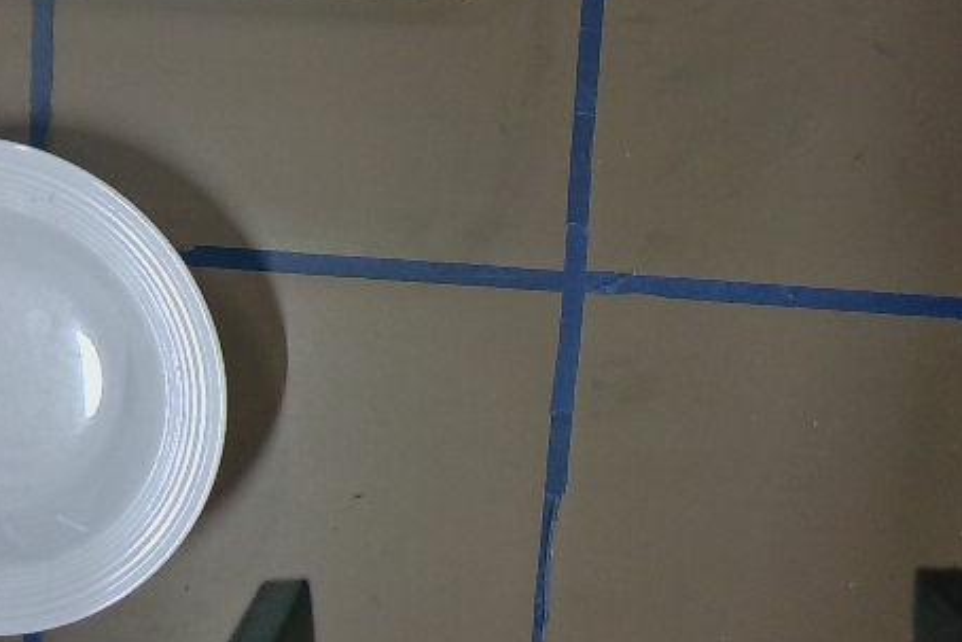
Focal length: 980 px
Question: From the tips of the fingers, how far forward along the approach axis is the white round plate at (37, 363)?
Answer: 11.3 in

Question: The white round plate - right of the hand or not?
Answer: No

